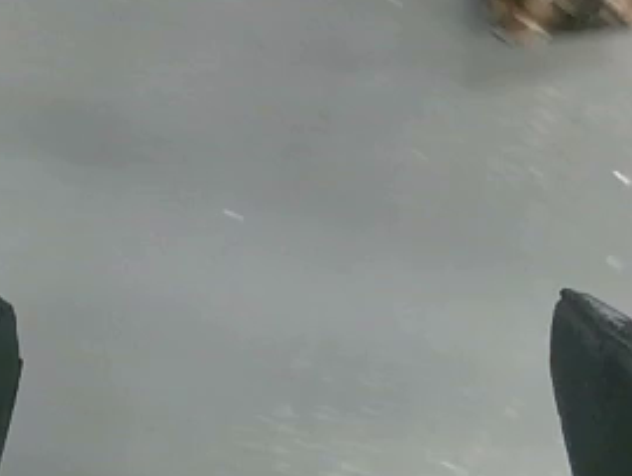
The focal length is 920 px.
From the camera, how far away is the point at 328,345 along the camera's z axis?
0.243m

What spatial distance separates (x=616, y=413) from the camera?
0.121 meters

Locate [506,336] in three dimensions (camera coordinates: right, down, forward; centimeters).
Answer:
(4.9, 2.5, 24.0)

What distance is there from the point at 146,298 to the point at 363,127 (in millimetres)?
73

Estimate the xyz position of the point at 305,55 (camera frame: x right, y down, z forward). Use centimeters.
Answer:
(-0.3, -4.6, 23.0)

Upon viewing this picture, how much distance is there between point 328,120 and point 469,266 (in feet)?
0.170

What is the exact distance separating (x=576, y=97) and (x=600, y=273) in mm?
45

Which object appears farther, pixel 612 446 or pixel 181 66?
pixel 181 66

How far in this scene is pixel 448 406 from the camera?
0.801ft

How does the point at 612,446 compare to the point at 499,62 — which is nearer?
the point at 612,446

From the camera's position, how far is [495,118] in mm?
231

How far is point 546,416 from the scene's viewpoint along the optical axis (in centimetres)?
24.3

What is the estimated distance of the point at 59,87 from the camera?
235 mm

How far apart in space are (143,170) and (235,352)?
0.054m

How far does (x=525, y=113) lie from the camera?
230 millimetres

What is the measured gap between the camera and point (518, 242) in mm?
236

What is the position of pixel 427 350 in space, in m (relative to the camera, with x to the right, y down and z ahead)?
(0.029, 0.029, 0.242)

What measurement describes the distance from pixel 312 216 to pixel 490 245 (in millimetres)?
46

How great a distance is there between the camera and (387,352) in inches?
9.54

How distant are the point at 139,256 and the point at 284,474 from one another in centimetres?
7.1

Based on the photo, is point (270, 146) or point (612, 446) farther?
point (270, 146)
